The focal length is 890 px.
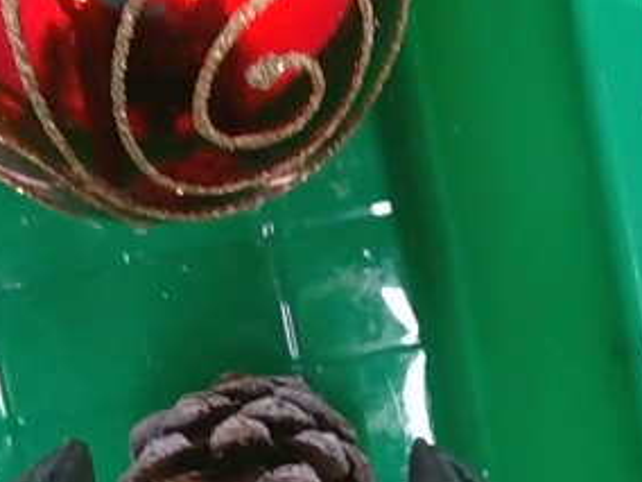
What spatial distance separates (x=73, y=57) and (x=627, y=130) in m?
0.069

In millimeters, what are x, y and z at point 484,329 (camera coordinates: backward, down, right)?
(-167, 17, 31)

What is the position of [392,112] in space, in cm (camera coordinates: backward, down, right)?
(-17.7, -2.5, 1.4)

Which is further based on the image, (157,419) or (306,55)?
(157,419)

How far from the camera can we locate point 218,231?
172mm

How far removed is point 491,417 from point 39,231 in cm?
9.4

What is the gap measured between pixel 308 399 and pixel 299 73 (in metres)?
0.058

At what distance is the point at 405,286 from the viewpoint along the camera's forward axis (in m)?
0.177

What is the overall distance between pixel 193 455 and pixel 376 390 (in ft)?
0.159

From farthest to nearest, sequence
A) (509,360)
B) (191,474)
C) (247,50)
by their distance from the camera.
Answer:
(509,360)
(191,474)
(247,50)

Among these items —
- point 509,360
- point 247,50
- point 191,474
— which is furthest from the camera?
point 509,360

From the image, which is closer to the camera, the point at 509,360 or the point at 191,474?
the point at 191,474

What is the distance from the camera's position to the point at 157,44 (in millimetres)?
108

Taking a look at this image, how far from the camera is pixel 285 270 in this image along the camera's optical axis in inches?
6.85

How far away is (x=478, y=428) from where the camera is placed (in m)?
0.176

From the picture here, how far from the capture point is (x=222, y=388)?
0.493 ft

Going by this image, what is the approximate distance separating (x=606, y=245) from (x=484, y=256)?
4.1 cm

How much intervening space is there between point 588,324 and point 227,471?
2.35 inches

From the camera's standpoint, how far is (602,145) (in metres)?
0.117

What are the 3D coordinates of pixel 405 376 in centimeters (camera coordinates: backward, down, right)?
(-17.7, 2.7, 1.7)

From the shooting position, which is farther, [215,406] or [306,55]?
[215,406]

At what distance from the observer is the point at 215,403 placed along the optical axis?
144mm

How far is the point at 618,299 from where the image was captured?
120mm
